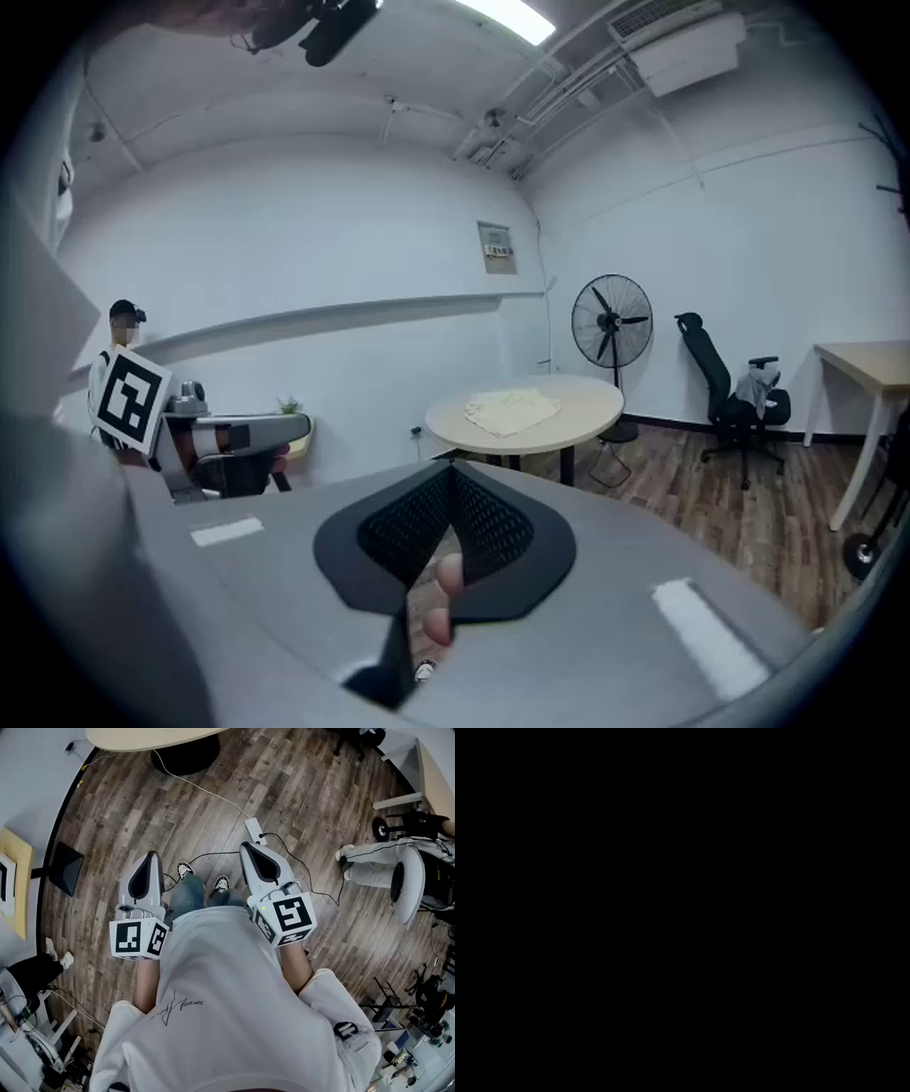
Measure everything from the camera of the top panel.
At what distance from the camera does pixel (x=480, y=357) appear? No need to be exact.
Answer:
2.1 m.
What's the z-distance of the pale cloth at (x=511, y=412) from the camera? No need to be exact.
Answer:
0.9 m.
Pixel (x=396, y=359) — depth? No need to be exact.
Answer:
1.7 m.
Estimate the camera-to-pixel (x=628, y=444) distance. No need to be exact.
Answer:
1.5 m.
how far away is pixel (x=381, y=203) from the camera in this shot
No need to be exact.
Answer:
1.5 m.
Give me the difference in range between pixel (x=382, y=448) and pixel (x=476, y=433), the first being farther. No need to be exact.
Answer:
0.8 m.
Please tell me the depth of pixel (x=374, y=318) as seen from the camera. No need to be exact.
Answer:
1.6 m.
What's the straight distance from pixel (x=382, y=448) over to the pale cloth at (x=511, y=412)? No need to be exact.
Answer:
1.2 m.
